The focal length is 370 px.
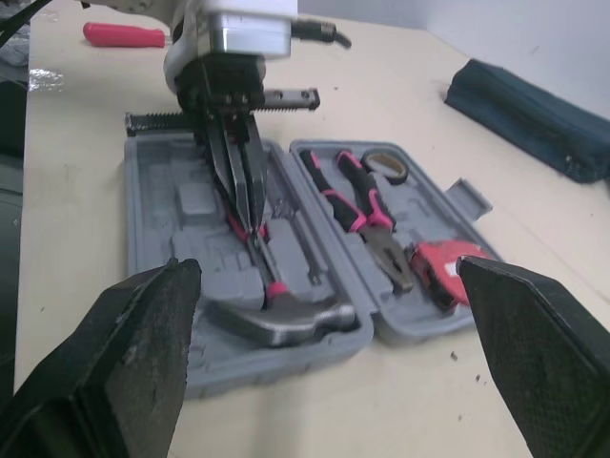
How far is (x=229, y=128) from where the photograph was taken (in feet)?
0.78

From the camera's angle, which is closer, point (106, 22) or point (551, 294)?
point (551, 294)

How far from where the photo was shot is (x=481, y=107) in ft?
1.72

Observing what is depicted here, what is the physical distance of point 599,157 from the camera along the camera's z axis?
0.44 metres

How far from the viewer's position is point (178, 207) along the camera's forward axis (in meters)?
0.24

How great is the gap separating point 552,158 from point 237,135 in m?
0.43

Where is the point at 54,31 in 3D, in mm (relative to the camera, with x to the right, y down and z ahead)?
(-278, -226, 420)

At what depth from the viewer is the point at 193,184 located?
0.834 ft

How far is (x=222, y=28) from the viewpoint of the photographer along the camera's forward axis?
170mm

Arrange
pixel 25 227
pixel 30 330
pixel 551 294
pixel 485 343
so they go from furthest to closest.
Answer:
pixel 25 227, pixel 30 330, pixel 485 343, pixel 551 294

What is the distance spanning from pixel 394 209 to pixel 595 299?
7.02 inches

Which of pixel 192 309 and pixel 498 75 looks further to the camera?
pixel 498 75

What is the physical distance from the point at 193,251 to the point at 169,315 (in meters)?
0.15

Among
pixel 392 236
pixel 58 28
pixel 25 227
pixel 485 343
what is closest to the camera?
pixel 485 343

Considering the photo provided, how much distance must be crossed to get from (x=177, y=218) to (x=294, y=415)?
13.7 centimetres

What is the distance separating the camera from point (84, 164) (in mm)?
269

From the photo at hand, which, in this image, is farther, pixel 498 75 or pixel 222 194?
pixel 498 75

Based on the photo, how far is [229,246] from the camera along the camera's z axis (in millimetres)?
233

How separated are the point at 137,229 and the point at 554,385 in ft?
0.69

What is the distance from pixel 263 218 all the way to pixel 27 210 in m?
0.14

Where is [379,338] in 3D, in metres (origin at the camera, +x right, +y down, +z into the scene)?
(0.045, 0.062, 0.219)

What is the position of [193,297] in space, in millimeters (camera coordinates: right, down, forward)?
(-28, 17, 98)

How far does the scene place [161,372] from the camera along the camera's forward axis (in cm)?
7.1
